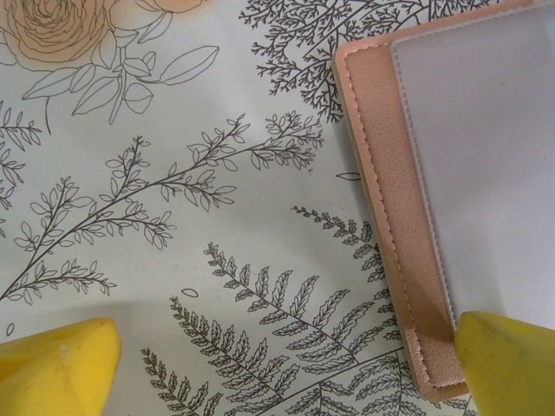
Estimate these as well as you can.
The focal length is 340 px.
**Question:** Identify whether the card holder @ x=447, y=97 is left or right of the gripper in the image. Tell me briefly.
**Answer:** Right, that's it.

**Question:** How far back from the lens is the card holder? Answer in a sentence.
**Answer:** That's 10.1 cm.

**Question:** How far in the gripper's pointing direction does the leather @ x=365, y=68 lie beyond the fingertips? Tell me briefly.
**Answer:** 3.8 cm forward.

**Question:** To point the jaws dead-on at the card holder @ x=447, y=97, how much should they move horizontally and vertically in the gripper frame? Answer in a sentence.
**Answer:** It's 4.8 cm right and 5.8 cm up in the gripper's frame.

